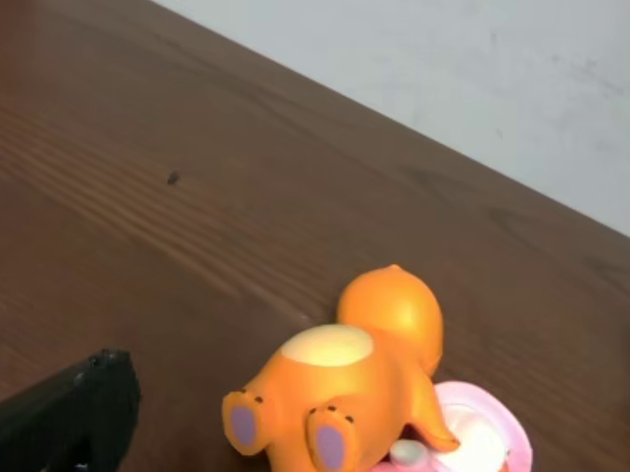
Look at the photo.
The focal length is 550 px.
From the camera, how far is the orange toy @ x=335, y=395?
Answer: 0.212 metres
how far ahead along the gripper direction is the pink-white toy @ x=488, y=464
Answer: 0.089 metres
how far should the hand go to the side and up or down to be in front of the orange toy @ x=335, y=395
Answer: left 0.019 metres, down 0.094 metres
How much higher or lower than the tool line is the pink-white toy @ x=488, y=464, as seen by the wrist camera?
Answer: down 0.140 metres
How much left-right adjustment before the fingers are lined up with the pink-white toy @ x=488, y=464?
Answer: right 0.045 metres
